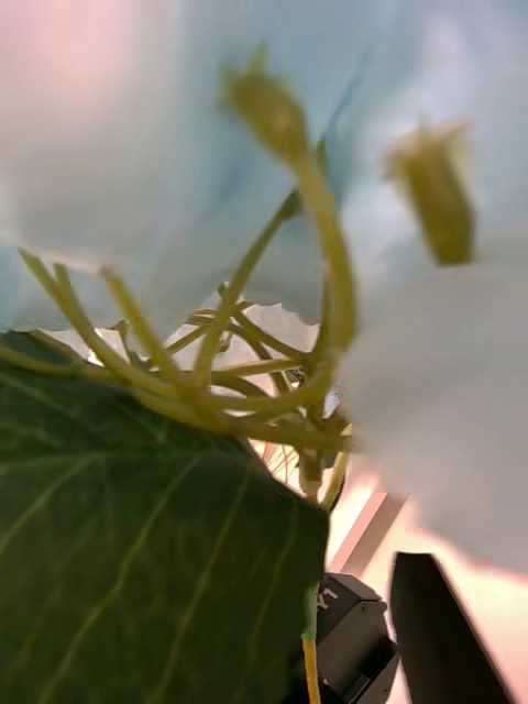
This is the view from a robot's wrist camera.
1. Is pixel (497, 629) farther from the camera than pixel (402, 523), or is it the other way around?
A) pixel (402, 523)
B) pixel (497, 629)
A) pixel (402, 523)
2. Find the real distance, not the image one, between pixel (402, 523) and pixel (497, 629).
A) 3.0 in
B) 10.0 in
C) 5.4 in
C) 5.4 in
